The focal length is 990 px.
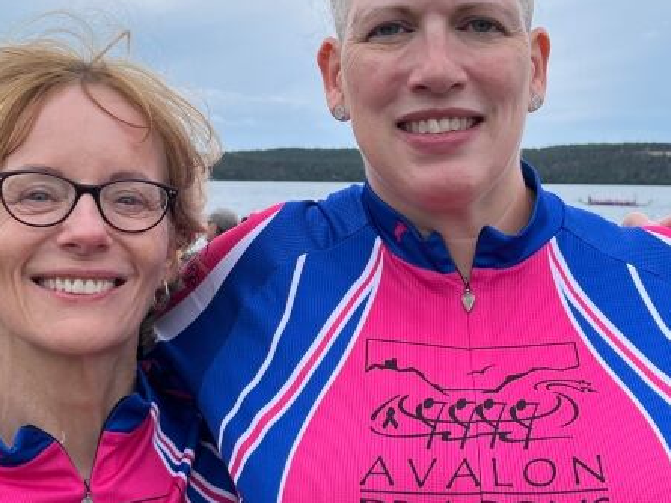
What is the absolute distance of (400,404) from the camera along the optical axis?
209 cm

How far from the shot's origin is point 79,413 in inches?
88.7

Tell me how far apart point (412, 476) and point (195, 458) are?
1.89 feet

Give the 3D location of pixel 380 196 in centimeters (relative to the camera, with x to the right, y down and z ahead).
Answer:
(11, -13, 239)

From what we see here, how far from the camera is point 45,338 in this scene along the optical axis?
83.1 inches

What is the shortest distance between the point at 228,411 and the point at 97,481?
0.32 meters

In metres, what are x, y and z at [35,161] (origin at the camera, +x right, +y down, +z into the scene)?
(-0.65, -0.20, 2.13)

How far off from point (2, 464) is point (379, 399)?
81cm

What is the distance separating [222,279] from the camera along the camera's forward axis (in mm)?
2484

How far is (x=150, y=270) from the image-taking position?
2236 millimetres

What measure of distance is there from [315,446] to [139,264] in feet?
1.86

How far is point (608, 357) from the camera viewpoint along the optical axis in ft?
7.05

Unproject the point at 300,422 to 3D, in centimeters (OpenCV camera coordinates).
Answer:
(-7, 36, 211)

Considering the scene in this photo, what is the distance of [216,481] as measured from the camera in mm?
2280

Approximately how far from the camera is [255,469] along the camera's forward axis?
211cm

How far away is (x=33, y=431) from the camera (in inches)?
83.2

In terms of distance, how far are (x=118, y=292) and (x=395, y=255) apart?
640 mm

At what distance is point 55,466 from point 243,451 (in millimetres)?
404
